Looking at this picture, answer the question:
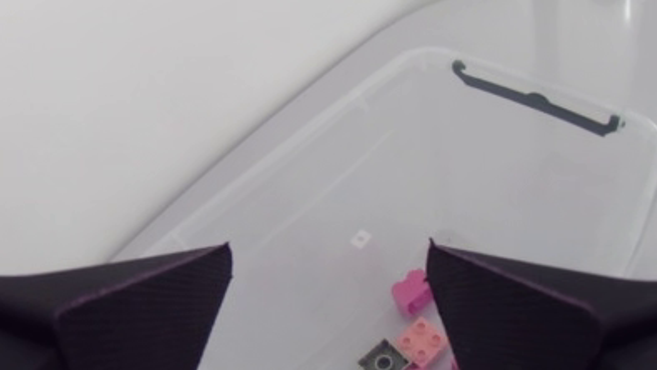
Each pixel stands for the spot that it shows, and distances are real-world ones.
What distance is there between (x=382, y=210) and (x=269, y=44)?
1.039 ft

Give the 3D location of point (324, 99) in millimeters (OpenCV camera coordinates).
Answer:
(-6, -131, 568)

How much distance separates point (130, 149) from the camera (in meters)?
0.45

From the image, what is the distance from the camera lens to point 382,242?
0.37 metres

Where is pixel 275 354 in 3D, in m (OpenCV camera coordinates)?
(-0.047, 0.153, 0.315)

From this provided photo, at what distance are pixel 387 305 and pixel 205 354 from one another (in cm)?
18.2

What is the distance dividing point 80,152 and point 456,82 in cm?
42.8

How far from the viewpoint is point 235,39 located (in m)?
0.49

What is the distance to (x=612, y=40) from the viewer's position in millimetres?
463

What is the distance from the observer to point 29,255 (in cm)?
38.1

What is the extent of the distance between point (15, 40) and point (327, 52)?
0.49 meters

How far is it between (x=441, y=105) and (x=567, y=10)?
1.770ft

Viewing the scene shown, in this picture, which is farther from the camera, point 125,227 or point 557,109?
point 125,227

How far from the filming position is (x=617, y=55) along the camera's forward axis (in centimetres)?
43.7

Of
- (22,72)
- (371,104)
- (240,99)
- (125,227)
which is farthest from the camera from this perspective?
(240,99)

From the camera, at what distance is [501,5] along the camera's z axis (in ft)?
2.06

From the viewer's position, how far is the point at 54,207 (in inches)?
15.43

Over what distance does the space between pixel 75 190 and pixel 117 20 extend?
0.22 meters

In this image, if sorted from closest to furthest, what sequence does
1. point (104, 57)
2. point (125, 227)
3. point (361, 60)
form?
point (104, 57)
point (125, 227)
point (361, 60)

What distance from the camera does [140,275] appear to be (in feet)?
0.20

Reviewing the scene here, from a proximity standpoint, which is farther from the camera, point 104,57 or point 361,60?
point 361,60

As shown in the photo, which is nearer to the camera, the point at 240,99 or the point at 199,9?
the point at 199,9

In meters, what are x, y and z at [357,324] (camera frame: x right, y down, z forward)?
(0.025, 0.122, 0.315)
